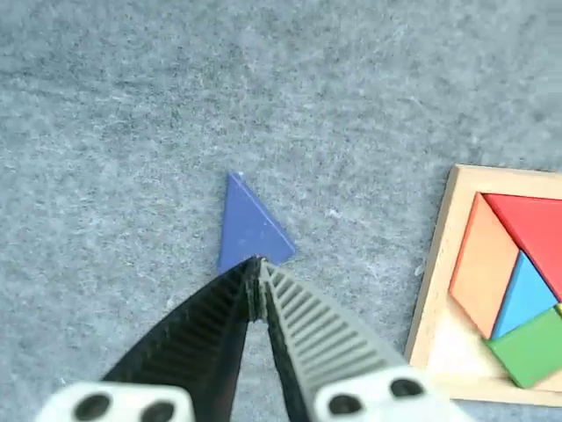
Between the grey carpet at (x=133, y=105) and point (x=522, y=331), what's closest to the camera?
the grey carpet at (x=133, y=105)
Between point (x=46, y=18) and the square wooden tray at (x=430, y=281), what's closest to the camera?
point (x=46, y=18)
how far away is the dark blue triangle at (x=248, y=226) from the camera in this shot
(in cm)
17.6 cm
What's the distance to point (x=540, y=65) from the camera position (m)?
0.153 m
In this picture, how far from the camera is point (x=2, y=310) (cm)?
19.4 cm
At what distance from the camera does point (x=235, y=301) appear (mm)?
107 mm
